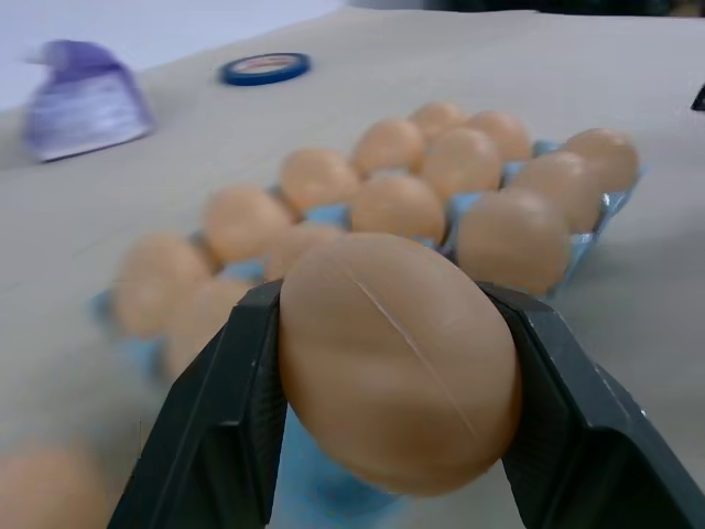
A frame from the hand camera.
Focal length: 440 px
- how far away is the surface at (301, 407) from the camera in this shot
Options: 7.5 centimetres | 3.9 centimetres
- 7.5 centimetres
- please estimate depth for the surface at (125, 323)
Options: 16.2 centimetres | 23.8 centimetres
- 16.2 centimetres
- Give the 3D distance separating the surface at (271, 482) and the surface at (387, 464).
Options: 2.0 centimetres | 3.5 centimetres
- 2.0 centimetres
- please estimate depth for the surface at (271, 482)
Options: 32.9 centimetres | 7.2 centimetres | 15.4 centimetres | 3.4 centimetres
- 7.2 centimetres
- Depth estimate for the surface at (396, 465), please.
Options: 9.9 centimetres | 6.8 centimetres
- 6.8 centimetres
- What is the distance between the camera and the surface at (387, 464)?
Options: 6.8 centimetres | 11.0 centimetres
- 6.8 centimetres
